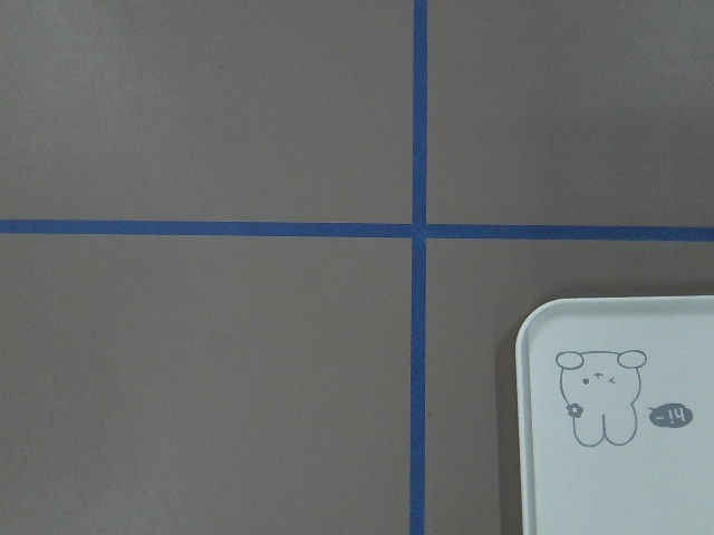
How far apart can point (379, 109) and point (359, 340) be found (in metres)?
0.164

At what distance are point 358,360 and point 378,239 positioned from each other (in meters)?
0.085

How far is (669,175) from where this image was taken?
0.357 m

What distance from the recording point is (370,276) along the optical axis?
35.9 centimetres

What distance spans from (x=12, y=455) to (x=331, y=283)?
25.3cm

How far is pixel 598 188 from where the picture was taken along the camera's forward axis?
0.358 metres

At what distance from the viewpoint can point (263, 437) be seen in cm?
35.4

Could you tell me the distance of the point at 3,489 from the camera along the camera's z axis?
0.357 m

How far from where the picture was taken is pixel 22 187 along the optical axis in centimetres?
37.4

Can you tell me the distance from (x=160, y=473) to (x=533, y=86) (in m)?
0.374

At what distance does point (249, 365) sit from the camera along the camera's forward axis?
358 millimetres

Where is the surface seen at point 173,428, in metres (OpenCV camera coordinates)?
(-0.127, 0.109, 0.356)

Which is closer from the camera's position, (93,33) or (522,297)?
(522,297)

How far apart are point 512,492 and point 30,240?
378 mm

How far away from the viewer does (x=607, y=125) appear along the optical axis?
36.2 centimetres

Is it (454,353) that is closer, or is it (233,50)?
(454,353)

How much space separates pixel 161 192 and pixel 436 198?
196 millimetres

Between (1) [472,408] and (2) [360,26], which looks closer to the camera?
(1) [472,408]

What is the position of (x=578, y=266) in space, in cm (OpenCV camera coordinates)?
(15.1, -0.2, 35.5)

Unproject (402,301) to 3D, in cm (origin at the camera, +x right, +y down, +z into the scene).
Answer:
(3.1, 2.1, 35.7)

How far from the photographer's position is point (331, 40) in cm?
37.4
